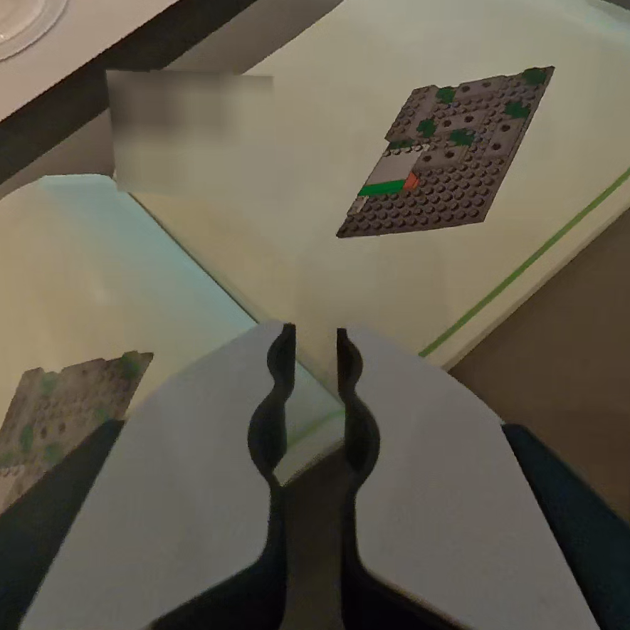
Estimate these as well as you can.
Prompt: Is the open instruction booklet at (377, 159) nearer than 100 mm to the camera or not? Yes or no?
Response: No

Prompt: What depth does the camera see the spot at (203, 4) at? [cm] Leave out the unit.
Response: 33.5

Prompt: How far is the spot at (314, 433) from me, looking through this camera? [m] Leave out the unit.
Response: 0.162

